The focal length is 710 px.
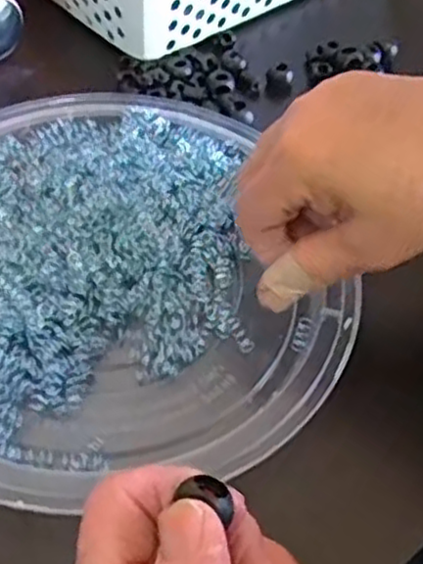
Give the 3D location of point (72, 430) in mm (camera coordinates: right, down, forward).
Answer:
(-56, 60, 293)

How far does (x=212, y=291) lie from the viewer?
1.108 feet

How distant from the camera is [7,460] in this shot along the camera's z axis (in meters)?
0.280

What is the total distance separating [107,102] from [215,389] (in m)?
0.189

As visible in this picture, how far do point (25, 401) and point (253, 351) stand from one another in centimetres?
10.1

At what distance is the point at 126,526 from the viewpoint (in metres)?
0.210

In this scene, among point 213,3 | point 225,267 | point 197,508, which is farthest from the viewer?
point 213,3

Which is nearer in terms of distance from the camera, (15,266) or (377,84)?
(377,84)

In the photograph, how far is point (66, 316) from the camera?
318 millimetres

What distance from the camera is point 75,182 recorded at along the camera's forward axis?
1.197ft

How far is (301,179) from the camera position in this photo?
0.275 meters

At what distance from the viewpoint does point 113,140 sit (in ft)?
1.269

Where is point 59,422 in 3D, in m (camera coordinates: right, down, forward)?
(-0.062, 0.057, 0.294)

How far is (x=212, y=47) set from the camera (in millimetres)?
472

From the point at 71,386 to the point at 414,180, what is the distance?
0.162 m

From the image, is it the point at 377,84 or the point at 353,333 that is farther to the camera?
the point at 353,333

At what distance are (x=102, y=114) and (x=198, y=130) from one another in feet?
0.185

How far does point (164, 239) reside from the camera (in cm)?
34.8

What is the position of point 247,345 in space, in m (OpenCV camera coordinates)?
(0.016, 0.028, 0.324)

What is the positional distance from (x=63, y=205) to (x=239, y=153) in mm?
103

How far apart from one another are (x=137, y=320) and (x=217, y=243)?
0.059m

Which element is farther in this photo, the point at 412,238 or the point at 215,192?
the point at 215,192

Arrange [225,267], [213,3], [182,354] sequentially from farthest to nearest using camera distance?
[213,3] → [225,267] → [182,354]
